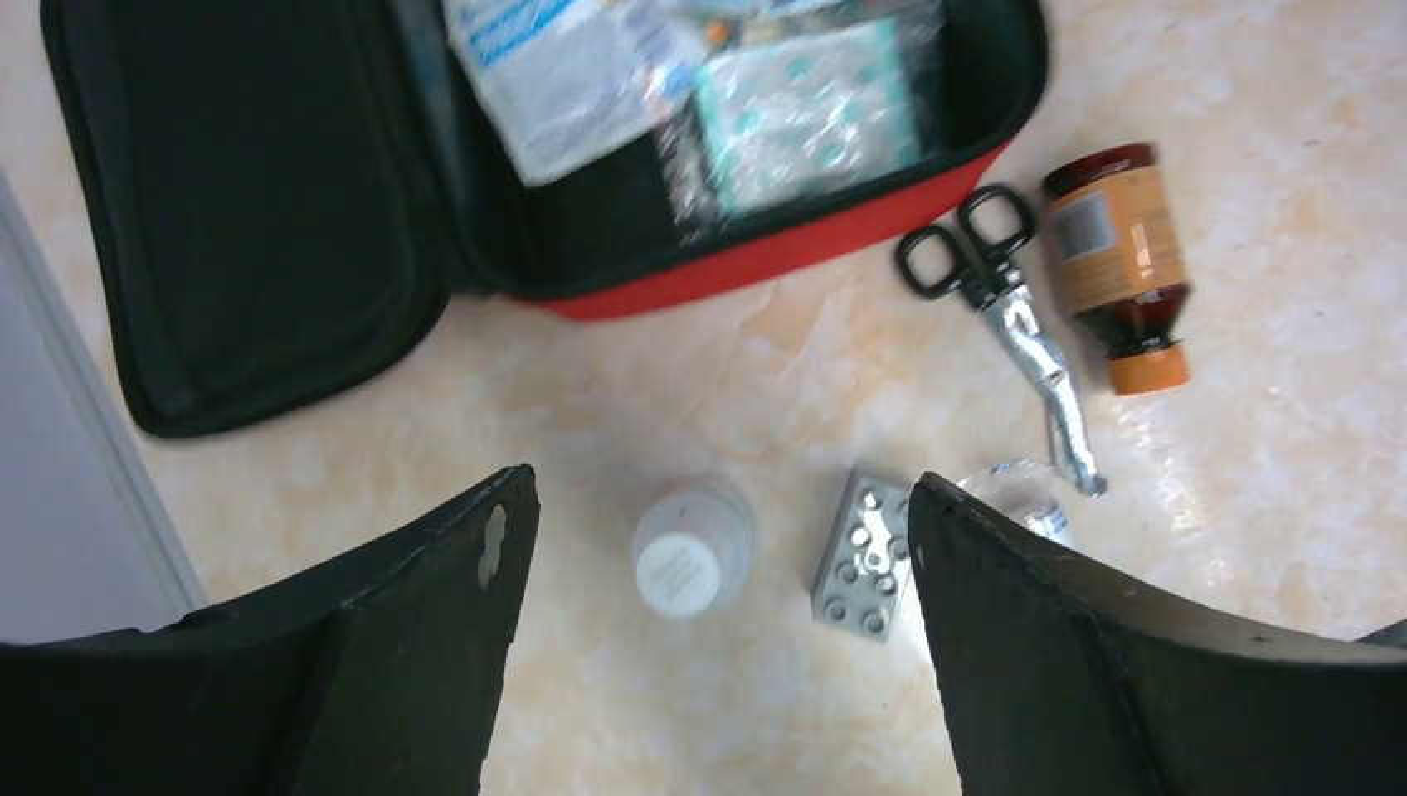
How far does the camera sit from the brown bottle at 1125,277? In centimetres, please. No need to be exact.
28 cm
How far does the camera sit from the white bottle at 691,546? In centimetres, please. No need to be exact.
24 cm
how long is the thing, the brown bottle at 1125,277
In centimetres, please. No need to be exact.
10 cm
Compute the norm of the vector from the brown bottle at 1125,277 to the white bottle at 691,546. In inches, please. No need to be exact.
8 in
